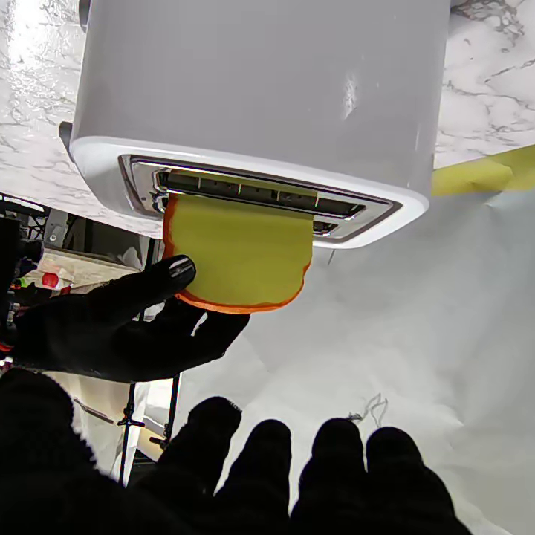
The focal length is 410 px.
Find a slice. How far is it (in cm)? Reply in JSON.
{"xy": [245, 242], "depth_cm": 27.1}
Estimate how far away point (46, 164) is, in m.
0.683
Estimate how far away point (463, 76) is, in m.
0.357
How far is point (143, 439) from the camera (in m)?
1.509
